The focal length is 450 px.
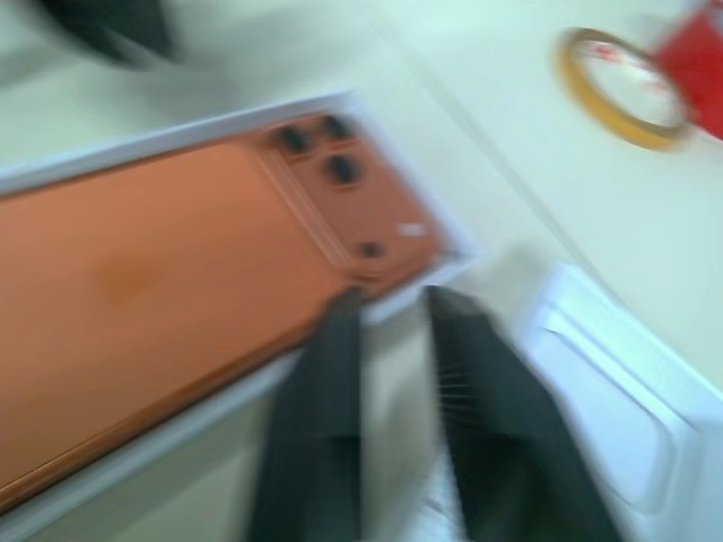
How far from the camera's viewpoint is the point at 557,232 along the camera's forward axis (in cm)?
24.1

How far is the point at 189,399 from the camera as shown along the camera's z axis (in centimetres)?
11.0

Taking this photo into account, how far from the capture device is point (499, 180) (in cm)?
24.7

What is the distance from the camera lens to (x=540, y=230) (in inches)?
9.32

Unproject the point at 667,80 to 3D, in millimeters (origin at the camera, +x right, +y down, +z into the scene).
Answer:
(253, -154, 357)

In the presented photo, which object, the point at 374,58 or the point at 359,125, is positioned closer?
the point at 359,125

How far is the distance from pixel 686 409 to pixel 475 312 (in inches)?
6.87

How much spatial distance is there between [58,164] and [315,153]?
81mm

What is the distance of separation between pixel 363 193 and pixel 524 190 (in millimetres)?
128

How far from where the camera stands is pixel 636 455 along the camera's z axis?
186 mm

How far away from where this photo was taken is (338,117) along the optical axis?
17.7 centimetres

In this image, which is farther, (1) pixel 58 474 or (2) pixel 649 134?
(2) pixel 649 134

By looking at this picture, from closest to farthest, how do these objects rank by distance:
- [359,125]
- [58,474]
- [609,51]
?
[58,474] < [359,125] < [609,51]

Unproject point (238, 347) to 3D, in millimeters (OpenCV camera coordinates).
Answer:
(-30, 20, 116)

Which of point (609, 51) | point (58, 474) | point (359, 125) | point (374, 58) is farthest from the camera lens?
point (609, 51)

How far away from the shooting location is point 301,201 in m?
0.153

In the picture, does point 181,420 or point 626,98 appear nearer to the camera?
point 181,420

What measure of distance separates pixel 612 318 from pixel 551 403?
158 mm

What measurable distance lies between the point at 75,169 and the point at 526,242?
7.76 inches

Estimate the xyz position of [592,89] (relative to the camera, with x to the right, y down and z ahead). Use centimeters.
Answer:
(17.1, -13.1, 31.8)

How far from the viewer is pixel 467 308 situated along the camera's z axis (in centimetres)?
8.5

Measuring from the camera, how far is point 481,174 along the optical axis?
9.60 inches

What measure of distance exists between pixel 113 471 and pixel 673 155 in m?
0.402
